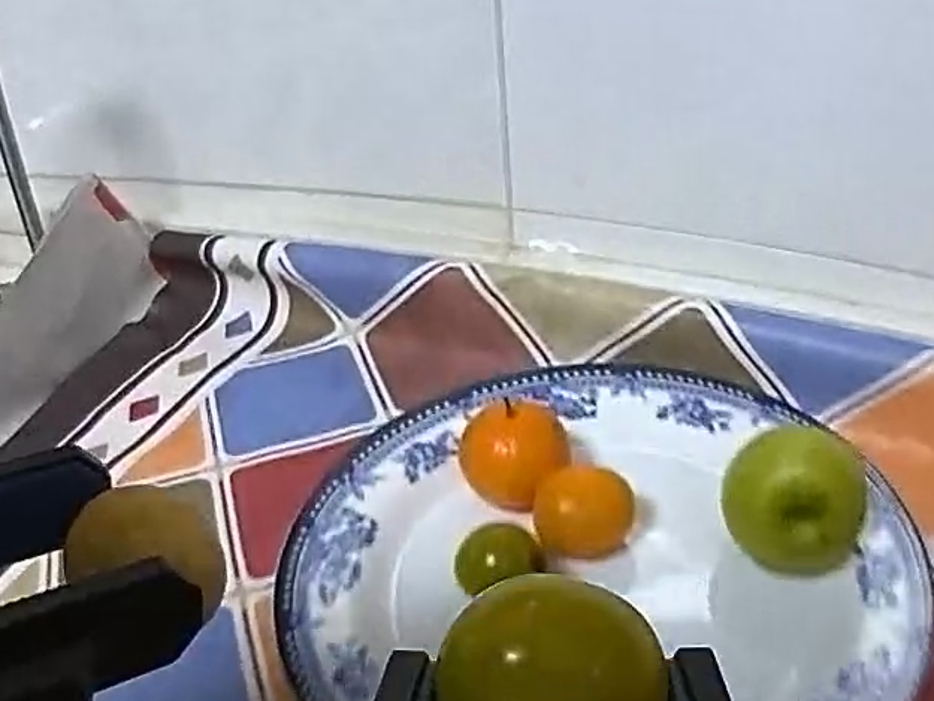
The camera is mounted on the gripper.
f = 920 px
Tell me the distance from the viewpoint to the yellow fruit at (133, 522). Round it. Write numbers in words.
fourteen centimetres
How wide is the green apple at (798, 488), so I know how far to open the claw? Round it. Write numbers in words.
five centimetres
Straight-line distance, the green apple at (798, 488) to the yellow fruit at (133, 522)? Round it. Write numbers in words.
twenty-one centimetres
